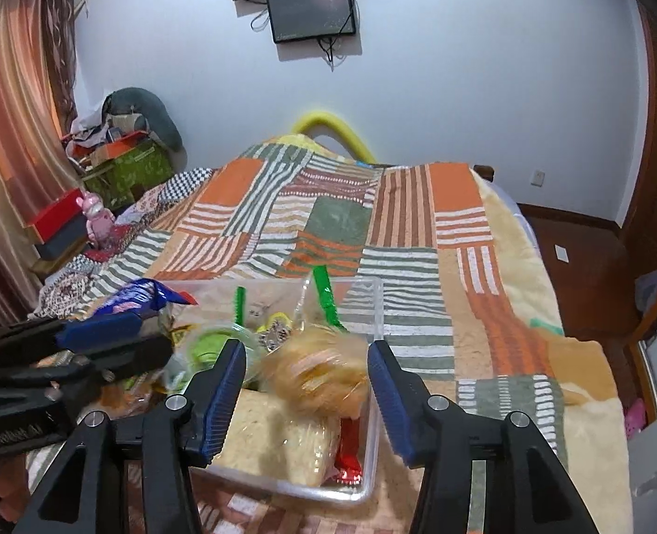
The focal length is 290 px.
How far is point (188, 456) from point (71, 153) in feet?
6.611

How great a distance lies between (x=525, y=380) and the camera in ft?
0.601

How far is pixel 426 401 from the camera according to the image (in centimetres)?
7.8

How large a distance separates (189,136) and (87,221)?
92.5 cm

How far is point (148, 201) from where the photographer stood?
1003 millimetres

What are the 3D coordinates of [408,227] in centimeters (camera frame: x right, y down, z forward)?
(14.4, -7.1, 50.4)

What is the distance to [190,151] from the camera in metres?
1.540

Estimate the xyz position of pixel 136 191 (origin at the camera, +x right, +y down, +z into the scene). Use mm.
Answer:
(-883, -365, 1090)

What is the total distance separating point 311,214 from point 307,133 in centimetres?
107.0

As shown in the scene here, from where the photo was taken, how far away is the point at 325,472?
0.122m

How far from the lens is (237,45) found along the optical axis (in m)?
1.112

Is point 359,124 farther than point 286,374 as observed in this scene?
Yes

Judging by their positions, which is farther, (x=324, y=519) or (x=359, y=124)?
(x=359, y=124)

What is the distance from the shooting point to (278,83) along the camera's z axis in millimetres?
1248

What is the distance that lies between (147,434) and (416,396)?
0.263 feet

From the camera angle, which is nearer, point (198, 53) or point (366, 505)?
point (366, 505)

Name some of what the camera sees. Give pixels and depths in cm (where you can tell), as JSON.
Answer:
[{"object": "clear plastic bin", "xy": [371, 440]}, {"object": "red-wrapped sweet", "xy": [348, 454], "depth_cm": 16.0}, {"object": "patchwork bed cover", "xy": [406, 258], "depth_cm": 44.3}, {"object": "pale wafer block", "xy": [266, 430], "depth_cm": 13.7}]

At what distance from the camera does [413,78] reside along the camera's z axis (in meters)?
1.140
